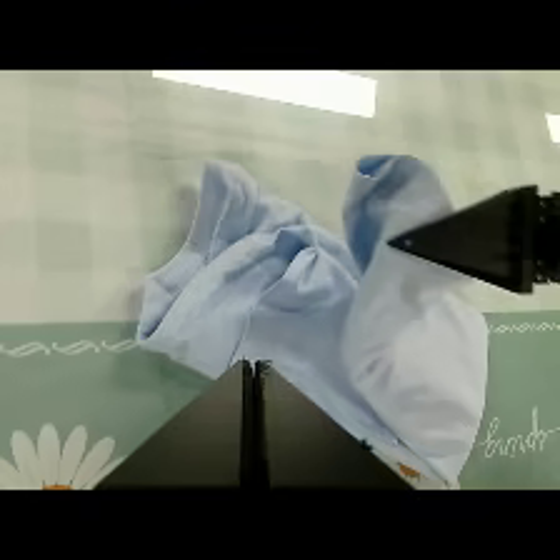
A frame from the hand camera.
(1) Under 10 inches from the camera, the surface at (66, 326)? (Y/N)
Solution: N
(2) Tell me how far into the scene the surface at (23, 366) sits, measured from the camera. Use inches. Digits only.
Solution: 16
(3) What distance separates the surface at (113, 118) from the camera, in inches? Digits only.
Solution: 19
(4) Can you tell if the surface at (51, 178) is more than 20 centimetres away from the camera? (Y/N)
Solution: Y
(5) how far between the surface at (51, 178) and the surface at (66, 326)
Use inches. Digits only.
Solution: 4
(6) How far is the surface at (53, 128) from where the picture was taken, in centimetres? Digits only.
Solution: 46
